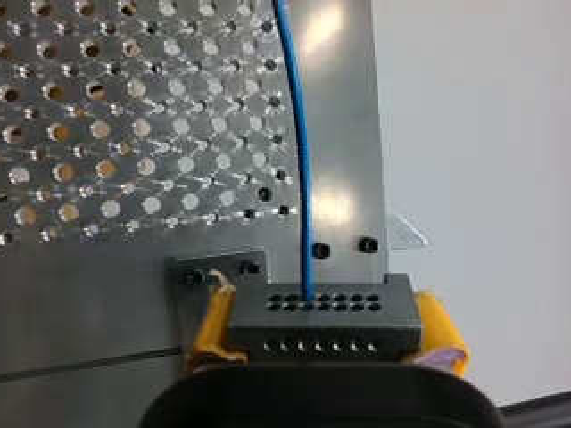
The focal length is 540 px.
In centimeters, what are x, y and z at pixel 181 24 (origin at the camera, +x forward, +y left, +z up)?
(28.6, 5.4, 9.8)

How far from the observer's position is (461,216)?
350 millimetres

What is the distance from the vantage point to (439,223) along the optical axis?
34.9 cm

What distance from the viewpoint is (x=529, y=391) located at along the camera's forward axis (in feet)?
1.246

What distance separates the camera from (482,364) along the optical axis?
0.369 m

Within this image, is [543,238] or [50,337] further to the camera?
[543,238]

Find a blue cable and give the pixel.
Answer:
[304,152]

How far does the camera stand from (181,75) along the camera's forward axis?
0.287 meters

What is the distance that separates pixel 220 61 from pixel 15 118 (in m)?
0.105

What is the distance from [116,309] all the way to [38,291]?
0.038 meters

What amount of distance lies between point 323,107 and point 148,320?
5.93 inches

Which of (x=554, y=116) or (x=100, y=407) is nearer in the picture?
(x=100, y=407)

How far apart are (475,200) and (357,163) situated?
0.095m

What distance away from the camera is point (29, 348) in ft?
0.911

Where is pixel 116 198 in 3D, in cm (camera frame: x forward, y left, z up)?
(28.3, 8.7, 0.8)

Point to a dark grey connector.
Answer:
[323, 314]

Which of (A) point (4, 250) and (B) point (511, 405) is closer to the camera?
(A) point (4, 250)

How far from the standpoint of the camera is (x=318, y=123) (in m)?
0.304

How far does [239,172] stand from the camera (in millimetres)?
296
